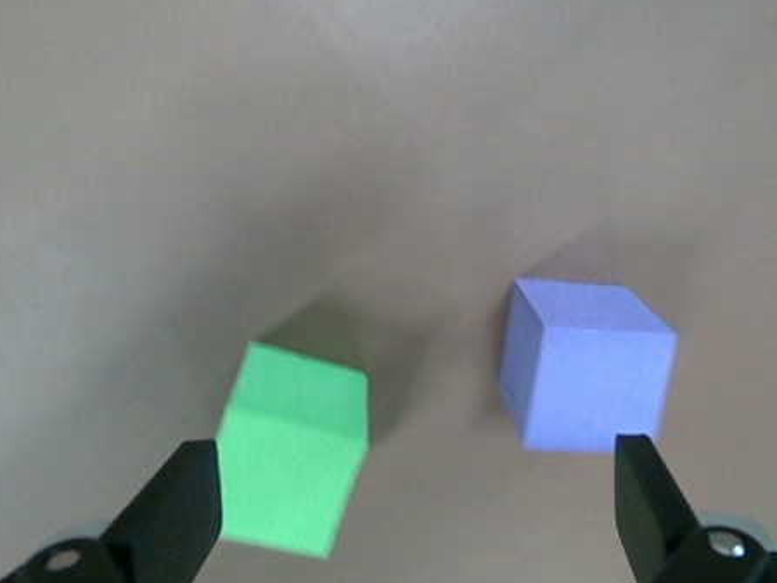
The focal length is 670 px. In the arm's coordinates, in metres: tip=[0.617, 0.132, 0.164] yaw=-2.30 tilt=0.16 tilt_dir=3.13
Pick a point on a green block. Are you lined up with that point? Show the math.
Green block: at (295, 454)
Spot straight below the gripper: (399, 247)
Error right in the image ≈ -0.048 m
Error up in the image ≈ -0.068 m
Image right, in the arm's axes = (cos(yaw), sin(yaw)) = (cos(-2.30), sin(-2.30)) = (-0.666, -0.746)
Image up, in the arm's axes = (-sin(yaw), cos(yaw)) = (0.746, -0.666)
Move = error right × image right + error up × image up = -0.048 × (-0.666, -0.746) + (-0.068) × (0.746, -0.666) = (-0.019, 0.081) m
Goal = tip + move = (0.617, 0.132) + (-0.019, 0.081) = (0.598, 0.213) m
Distance to move = √((-0.019)² + 0.081²) = 0.083 m
Lined up (within 0.02 m)? 0.083 ≥ 0.02, so no
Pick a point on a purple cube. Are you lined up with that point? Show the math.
Purple cube: at (589, 364)
Spot straight below the gripper: (399, 247)
Error right in the image ≈ 0.077 m
Error up in the image ≈ -0.038 m
Image right, in the arm's axes = (cos(yaw), sin(yaw)) = (cos(-2.30), sin(-2.30)) = (-0.666, -0.746)
Image up, in the arm's axes = (-sin(yaw), cos(yaw)) = (0.746, -0.666)
Move = error right × image right + error up × image up = 0.077 × (-0.666, -0.746) + (-0.038) × (0.746, -0.666) = (-0.080, -0.032) m
Goal = tip + move = (0.617, 0.132) + (-0.080, -0.032) = (0.537, 0.100) m
Distance to move = √((-0.080)² + (-0.032)²) = 0.086 m
Lined up (within 0.02 m)? 0.086 ≥ 0.02, so no
